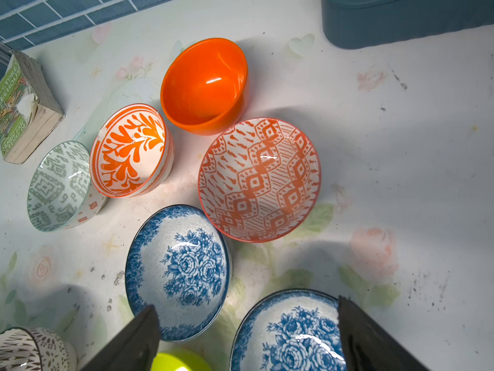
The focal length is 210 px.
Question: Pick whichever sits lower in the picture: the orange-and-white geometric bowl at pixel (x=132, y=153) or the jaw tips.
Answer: The jaw tips

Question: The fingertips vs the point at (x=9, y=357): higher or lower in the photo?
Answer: Higher

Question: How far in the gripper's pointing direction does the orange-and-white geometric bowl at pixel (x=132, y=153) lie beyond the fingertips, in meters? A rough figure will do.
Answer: 0.22

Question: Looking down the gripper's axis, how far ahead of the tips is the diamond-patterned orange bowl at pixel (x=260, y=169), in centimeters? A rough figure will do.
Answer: 17

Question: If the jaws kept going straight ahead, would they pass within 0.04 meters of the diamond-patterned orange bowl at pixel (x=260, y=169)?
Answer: Yes

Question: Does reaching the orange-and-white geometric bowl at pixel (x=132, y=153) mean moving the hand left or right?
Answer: left

